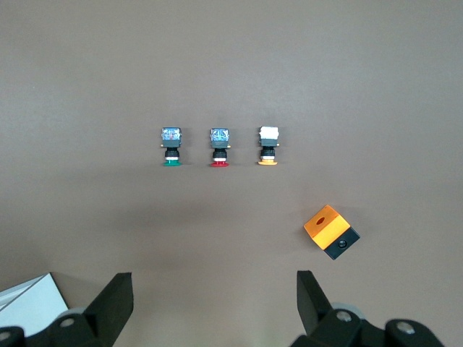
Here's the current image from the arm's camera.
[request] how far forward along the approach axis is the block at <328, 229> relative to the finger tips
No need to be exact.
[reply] 0.37 m.
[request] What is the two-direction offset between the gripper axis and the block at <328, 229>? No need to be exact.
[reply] Right by 0.20 m / down by 0.09 m.
